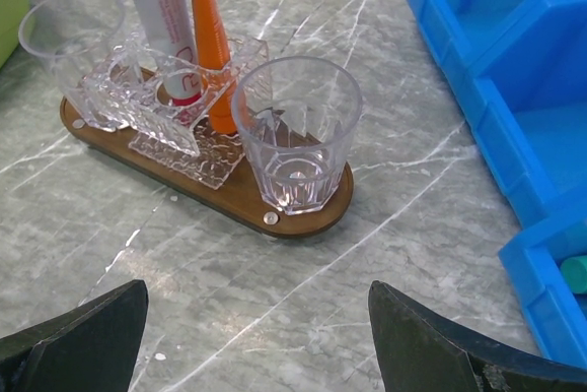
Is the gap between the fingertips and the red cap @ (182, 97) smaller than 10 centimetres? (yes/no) no
